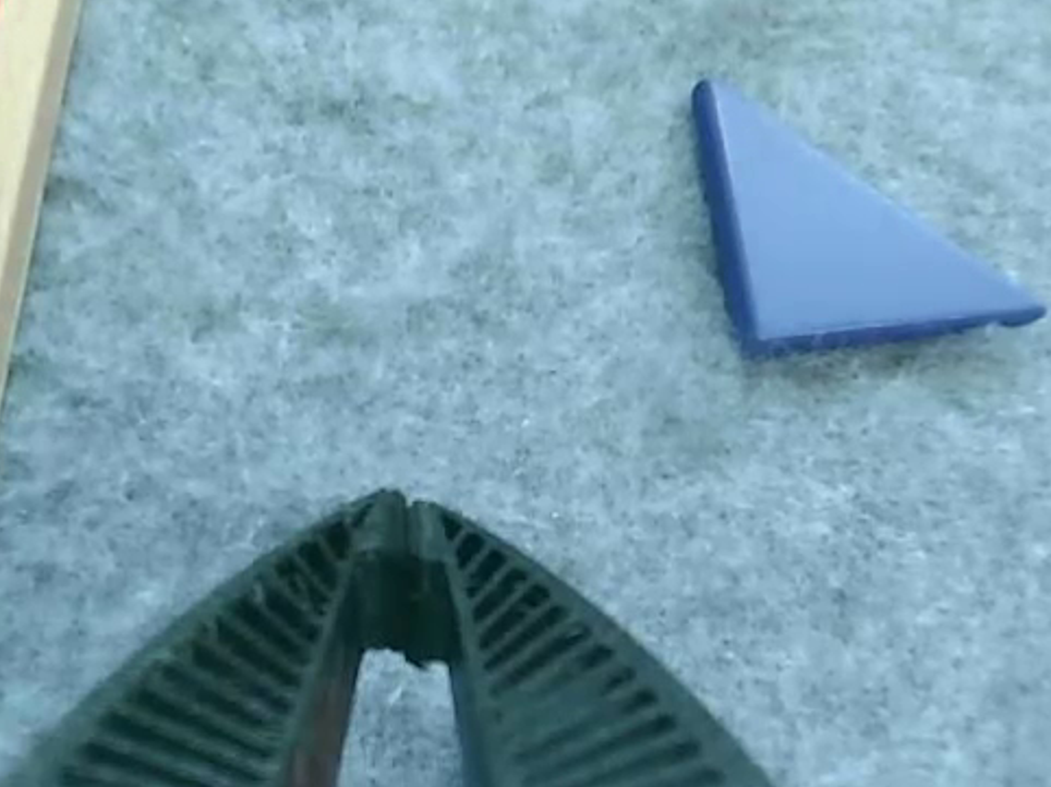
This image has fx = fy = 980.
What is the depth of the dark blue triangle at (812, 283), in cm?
16.3
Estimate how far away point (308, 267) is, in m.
0.16
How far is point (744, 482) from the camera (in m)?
0.15
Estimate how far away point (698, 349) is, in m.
0.16
